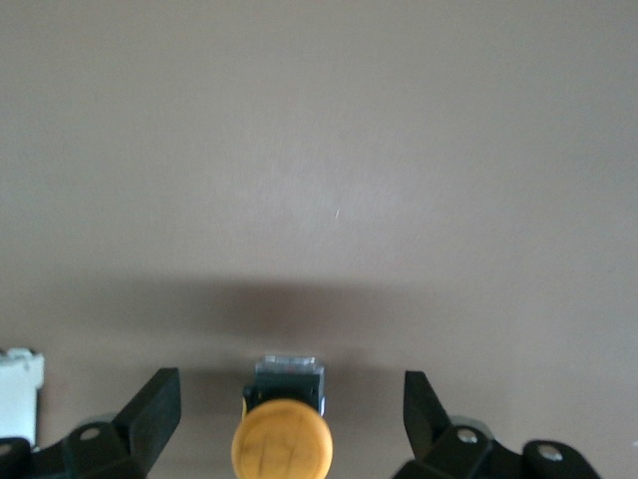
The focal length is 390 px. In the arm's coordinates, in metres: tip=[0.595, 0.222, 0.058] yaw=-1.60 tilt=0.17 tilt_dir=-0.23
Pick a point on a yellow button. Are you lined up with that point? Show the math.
Yellow button: pixel (282, 439)
Where the gripper would land: (298, 349)
Error right in the picture ≈ -0.004 m
Error up in the picture ≈ -0.018 m
Picture right, in the arm's axes = (cos(yaw), sin(yaw)) = (cos(-1.60), sin(-1.60)) = (-0.029, -1.000)
Picture up, in the arm's axes = (-sin(yaw), cos(yaw)) = (1.000, -0.029)
Move = error right × picture right + error up × picture up = -0.004 × (-0.029, -1.000) + (-0.018) × (1.000, -0.029) = (-0.018, 0.005) m
Target = tip + move = (0.595, 0.222) + (-0.018, 0.005) = (0.577, 0.227) m
Distance to move = √((-0.018)² + 0.005²) = 0.019 m
Lined up (within 0.02 m)? 0.019 < 0.02, so yes
